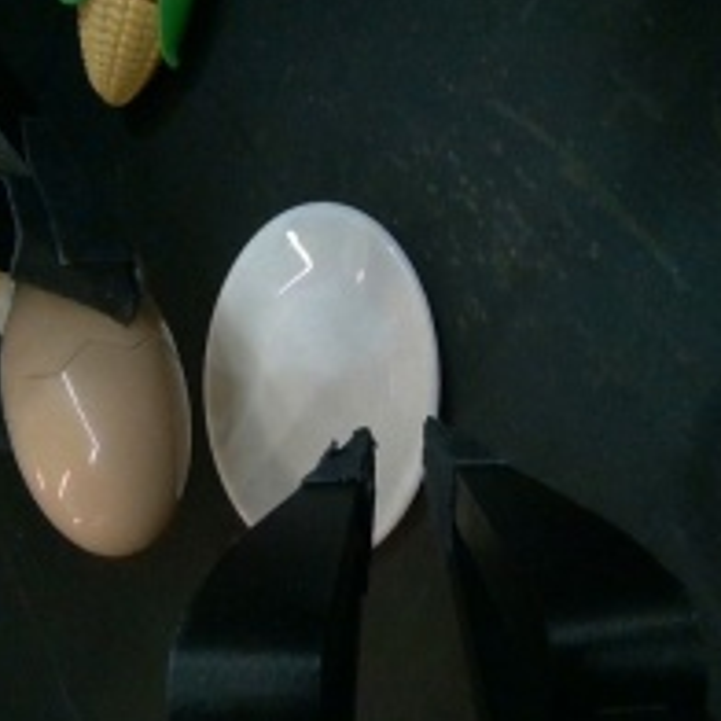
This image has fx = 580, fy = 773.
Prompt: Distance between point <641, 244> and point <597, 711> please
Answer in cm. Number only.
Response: 13.8

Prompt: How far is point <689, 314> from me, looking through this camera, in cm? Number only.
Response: 17.2

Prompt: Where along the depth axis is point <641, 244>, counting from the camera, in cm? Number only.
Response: 17.9

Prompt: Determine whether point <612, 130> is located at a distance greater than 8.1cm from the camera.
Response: yes

